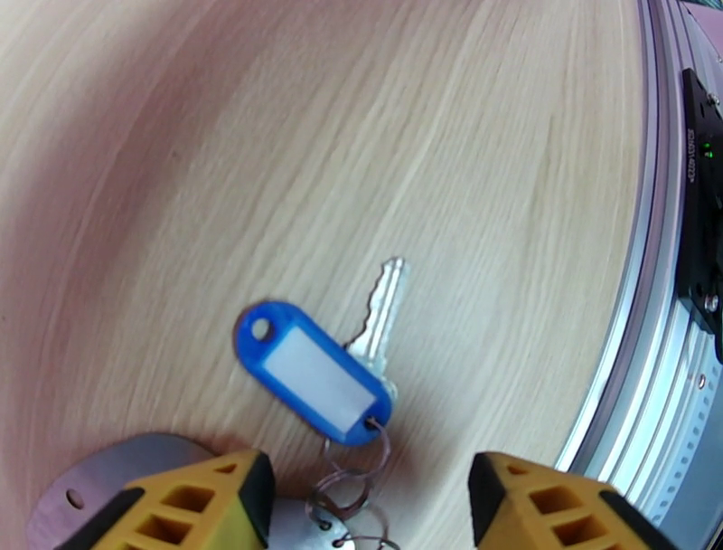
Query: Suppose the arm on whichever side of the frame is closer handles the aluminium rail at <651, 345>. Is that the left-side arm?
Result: No
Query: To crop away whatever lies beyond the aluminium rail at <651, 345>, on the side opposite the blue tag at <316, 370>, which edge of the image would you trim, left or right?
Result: Right
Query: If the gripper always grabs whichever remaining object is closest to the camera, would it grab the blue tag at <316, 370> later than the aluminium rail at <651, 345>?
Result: No
